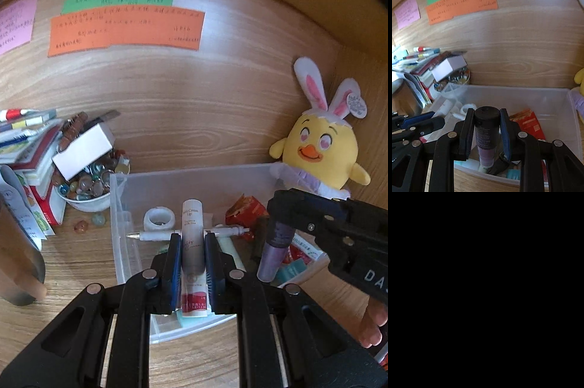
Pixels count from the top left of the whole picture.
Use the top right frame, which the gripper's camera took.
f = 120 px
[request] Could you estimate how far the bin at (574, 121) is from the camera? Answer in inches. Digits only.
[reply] 5.1
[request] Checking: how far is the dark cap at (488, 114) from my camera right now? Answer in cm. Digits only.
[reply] 10.9
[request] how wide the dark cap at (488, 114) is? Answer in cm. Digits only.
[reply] 2.4
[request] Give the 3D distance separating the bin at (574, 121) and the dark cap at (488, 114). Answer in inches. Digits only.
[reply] 5.1
